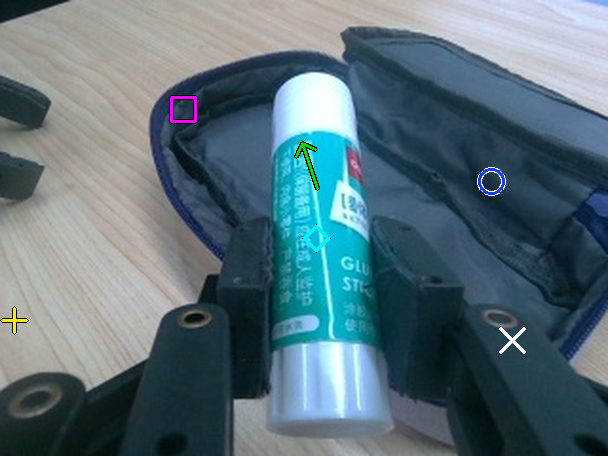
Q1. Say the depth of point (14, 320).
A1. 6.9 inches

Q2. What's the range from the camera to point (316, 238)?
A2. 3.6 inches

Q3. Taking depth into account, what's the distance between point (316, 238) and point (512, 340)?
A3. 1.7 inches

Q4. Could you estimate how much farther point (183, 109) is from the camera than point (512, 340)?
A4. 6.1 inches

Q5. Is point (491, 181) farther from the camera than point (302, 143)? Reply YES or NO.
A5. YES

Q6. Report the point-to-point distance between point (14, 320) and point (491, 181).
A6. 9.0 inches

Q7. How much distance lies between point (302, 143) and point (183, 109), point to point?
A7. 5.1 inches

